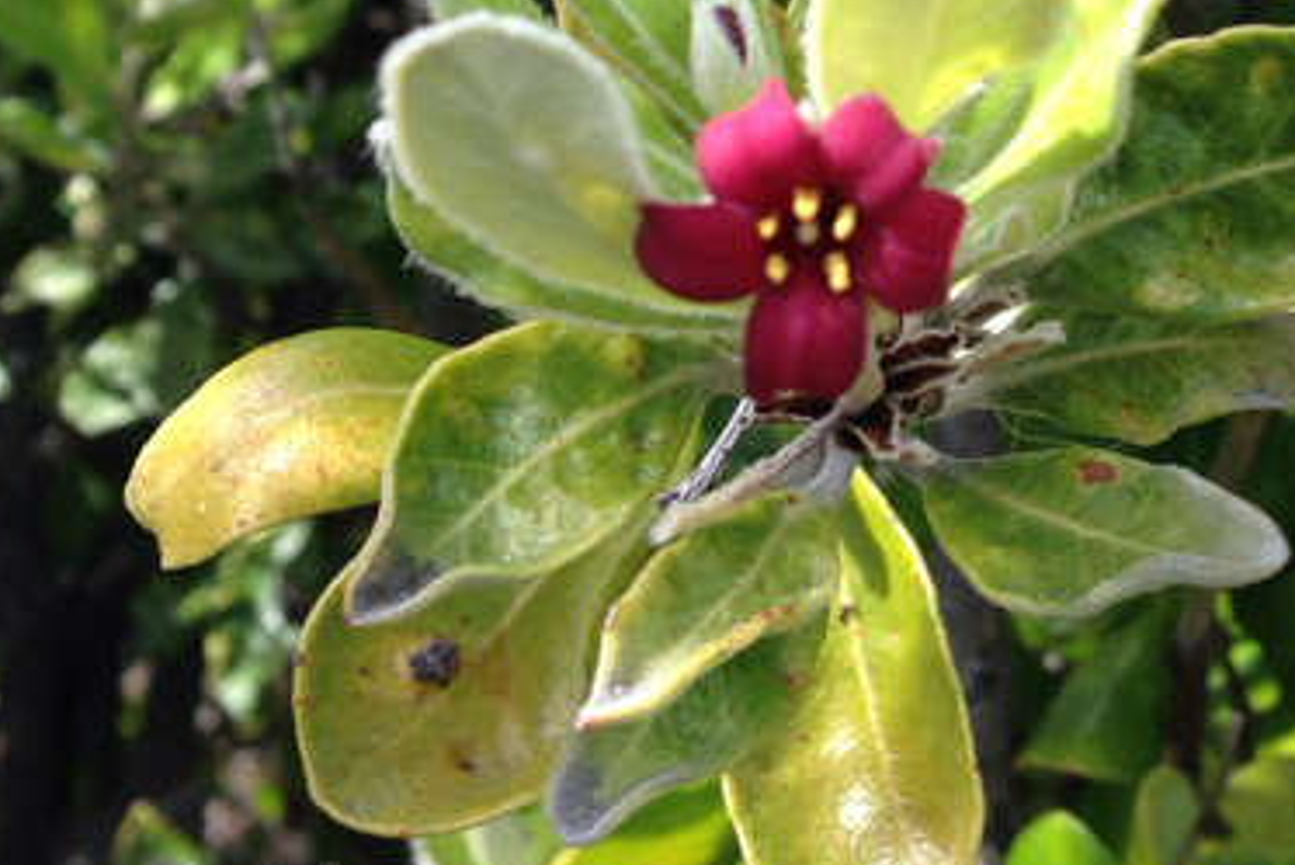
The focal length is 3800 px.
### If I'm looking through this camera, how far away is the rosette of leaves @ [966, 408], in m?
0.384 meters

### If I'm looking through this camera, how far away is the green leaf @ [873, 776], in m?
0.362 meters

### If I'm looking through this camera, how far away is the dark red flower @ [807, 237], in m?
0.350 meters

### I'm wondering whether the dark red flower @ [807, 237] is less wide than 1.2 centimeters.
Nope

